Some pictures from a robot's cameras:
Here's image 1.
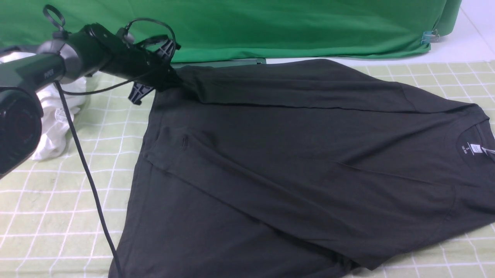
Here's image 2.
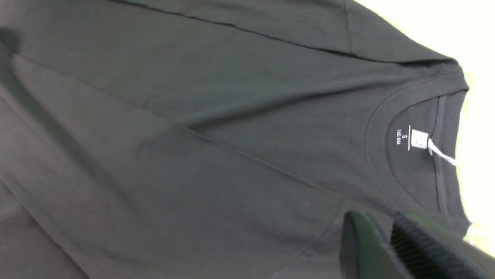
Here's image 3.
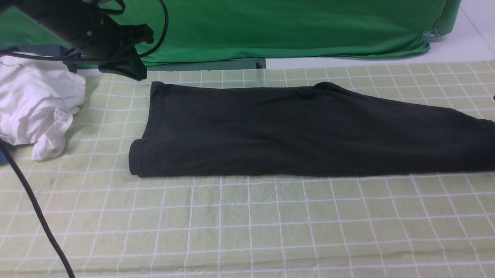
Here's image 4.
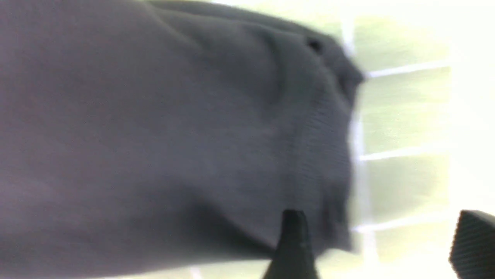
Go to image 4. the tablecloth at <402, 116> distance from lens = 15.5 centimetres
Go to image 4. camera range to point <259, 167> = 15.5 centimetres
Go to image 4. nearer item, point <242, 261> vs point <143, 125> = point <143, 125>
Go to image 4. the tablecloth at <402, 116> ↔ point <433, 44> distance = 3.2 centimetres
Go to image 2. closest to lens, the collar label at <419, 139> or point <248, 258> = point <248, 258>
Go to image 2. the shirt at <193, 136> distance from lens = 39.6 centimetres
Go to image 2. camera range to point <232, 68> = 43.3 centimetres
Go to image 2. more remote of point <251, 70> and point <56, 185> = point <251, 70>
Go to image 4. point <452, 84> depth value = 15.0 centimetres
